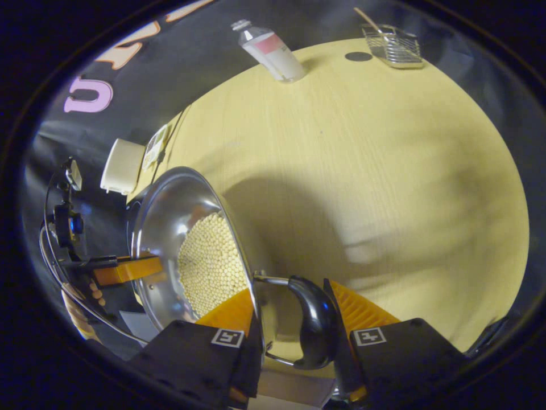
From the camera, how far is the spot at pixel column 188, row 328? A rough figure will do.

6 centimeters.

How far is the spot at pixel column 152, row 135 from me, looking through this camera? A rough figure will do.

61 centimeters.

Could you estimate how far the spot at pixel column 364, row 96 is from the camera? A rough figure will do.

20 centimeters.

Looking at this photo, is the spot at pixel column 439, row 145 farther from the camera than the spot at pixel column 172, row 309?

Nope.

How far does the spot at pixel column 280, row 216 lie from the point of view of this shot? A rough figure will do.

23 centimeters.

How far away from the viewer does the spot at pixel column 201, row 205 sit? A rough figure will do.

22 centimeters.

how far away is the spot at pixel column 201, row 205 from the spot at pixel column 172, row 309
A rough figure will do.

21 centimeters.

